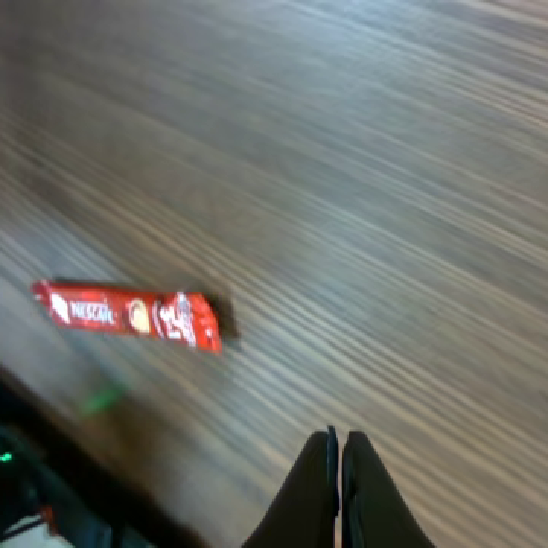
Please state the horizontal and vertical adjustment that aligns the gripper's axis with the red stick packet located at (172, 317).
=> left 8.4 cm, down 5.2 cm
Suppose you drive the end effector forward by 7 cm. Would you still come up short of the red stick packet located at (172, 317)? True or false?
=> true
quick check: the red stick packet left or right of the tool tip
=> left
